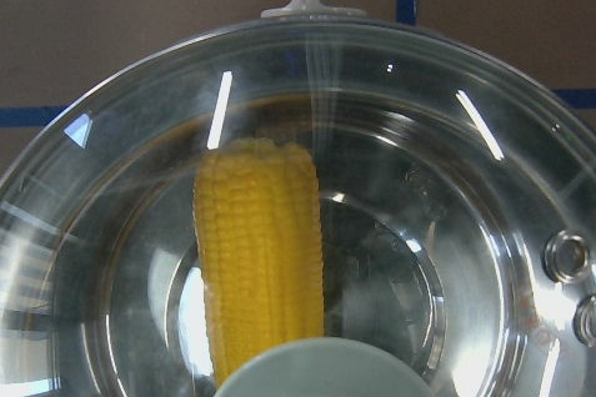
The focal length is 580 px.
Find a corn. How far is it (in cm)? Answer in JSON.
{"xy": [256, 189], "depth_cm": 21.1}
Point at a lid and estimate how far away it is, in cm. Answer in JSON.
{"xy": [497, 255], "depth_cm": 24.6}
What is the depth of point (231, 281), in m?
0.223
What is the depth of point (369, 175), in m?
0.253
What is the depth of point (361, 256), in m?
0.282
